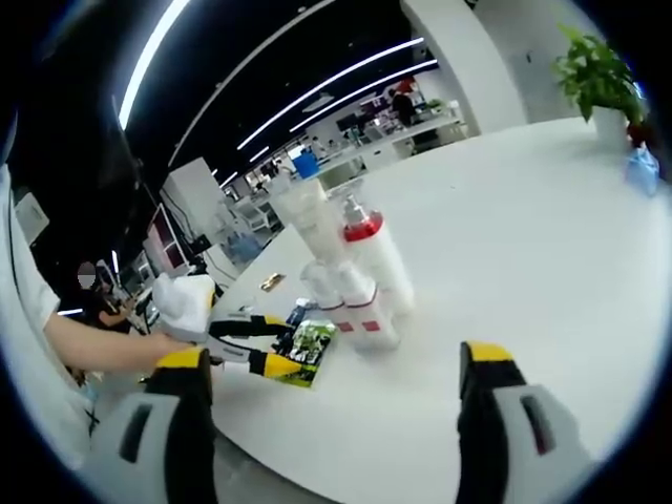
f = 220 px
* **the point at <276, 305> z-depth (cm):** 43
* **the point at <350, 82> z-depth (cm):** 435
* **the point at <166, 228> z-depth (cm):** 58
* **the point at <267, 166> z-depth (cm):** 501
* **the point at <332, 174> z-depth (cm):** 337
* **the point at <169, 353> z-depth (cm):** 19
